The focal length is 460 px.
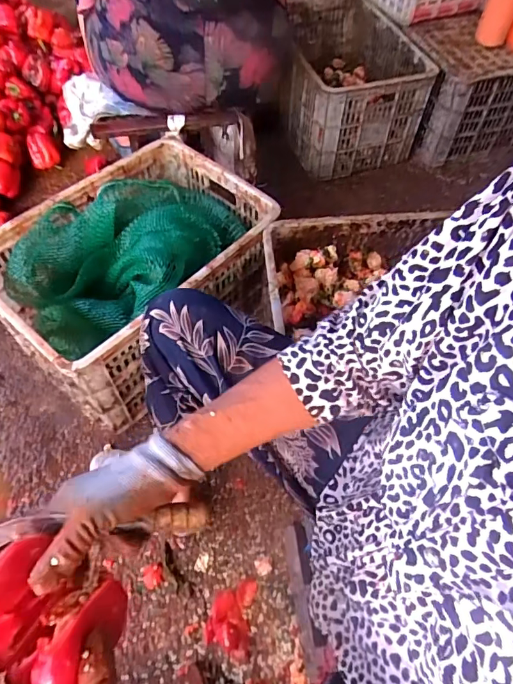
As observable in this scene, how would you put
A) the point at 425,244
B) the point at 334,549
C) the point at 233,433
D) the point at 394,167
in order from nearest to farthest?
the point at 425,244 → the point at 233,433 → the point at 334,549 → the point at 394,167

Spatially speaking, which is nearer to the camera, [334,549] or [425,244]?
[425,244]

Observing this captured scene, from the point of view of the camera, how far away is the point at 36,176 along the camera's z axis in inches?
54.43

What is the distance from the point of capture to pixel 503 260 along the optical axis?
0.247 m

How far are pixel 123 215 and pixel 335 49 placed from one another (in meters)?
1.010

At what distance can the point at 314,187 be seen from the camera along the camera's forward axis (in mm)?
1404

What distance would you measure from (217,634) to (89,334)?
21.34 inches

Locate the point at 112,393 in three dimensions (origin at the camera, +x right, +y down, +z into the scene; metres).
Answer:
(-0.258, 0.092, 0.855)

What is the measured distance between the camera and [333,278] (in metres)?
0.898

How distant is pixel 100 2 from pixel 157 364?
0.752 metres

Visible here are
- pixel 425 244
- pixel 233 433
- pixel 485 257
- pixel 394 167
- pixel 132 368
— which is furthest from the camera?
pixel 394 167

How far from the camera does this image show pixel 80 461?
3.079 feet

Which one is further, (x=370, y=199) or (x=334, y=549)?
(x=370, y=199)

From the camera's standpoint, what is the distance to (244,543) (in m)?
0.846

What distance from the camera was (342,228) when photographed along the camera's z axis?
0.908 metres

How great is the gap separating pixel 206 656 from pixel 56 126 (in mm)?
1428

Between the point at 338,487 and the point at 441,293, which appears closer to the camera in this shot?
the point at 441,293

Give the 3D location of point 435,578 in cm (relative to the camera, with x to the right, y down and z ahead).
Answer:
(11.0, 14.4, 28.3)

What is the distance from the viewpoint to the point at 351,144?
51.51 inches

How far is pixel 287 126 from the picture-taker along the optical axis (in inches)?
56.32

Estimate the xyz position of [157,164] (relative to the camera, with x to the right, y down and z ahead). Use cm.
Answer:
(-22.2, -39.9, 104.1)

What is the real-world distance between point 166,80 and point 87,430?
0.728 m

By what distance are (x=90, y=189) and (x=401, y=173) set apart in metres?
0.952
